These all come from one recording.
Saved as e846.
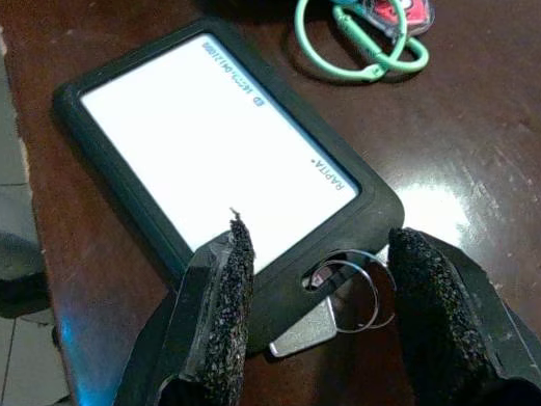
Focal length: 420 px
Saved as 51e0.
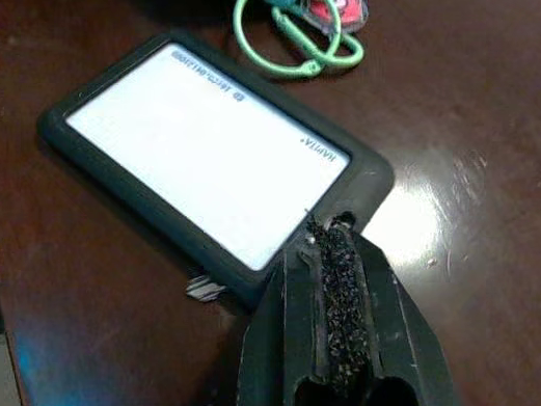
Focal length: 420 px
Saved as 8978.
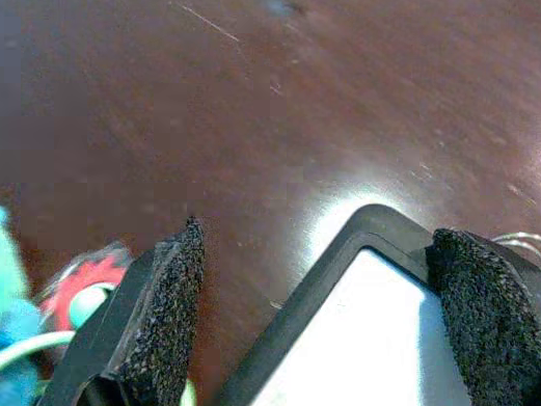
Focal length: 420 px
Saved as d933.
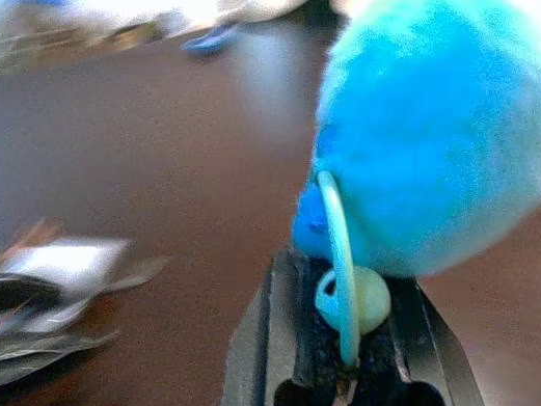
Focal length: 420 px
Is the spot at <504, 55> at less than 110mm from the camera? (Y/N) Y
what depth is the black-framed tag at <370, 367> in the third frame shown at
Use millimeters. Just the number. 99
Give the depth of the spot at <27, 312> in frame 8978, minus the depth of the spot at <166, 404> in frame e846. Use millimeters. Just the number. 38
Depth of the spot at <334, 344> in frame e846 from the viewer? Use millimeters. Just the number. 112
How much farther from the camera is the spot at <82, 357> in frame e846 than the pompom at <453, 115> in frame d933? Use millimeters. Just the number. 40
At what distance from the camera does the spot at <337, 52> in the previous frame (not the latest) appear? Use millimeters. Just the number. 157
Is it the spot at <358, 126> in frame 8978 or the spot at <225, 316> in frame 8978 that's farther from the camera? spot at <358, 126> in frame 8978
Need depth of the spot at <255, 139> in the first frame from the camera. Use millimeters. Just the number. 130
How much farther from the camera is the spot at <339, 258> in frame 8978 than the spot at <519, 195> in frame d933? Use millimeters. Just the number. 43
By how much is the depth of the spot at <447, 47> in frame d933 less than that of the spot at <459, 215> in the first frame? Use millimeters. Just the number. 63
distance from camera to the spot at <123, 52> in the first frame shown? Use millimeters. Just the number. 153
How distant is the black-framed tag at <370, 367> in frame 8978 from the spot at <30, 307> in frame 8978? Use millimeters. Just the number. 83
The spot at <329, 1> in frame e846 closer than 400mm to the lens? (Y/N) Y
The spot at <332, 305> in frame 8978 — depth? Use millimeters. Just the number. 107
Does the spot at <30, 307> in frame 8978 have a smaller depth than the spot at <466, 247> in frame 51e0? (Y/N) Y
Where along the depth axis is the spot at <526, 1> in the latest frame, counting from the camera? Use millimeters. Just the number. 68
